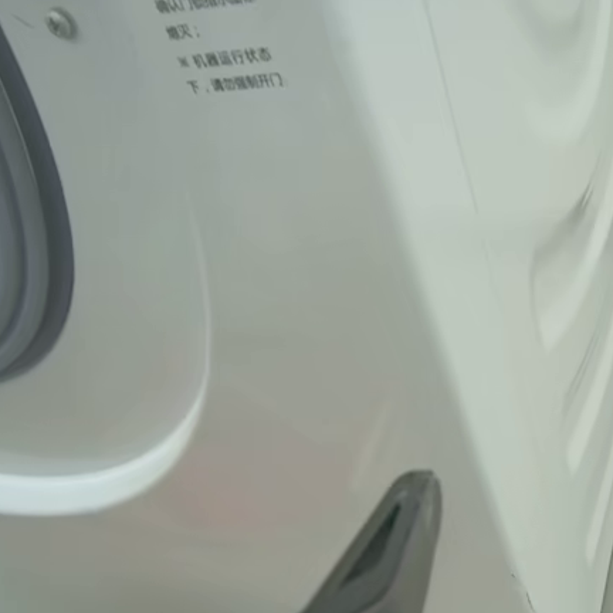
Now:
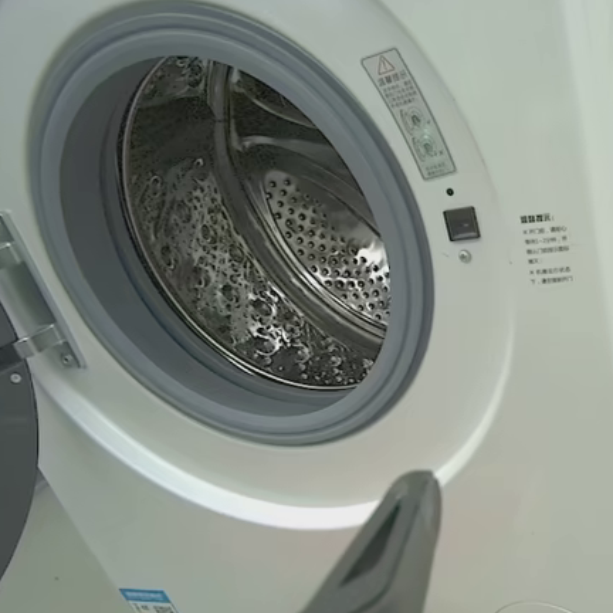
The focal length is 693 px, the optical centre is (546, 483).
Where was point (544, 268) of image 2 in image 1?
[210, 53]
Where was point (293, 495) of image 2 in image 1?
out of view
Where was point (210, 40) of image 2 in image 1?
out of view
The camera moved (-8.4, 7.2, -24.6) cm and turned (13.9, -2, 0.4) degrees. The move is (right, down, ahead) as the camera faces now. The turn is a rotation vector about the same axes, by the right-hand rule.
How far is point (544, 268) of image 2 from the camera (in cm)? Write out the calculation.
Match in image 1: (210, 53)
Lens distortion: too large to triangulate
Depth ≈ 46.0 cm
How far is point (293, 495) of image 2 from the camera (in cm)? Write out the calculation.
Match in image 1: out of view, so can't triangulate
Depth ≈ 64.5 cm
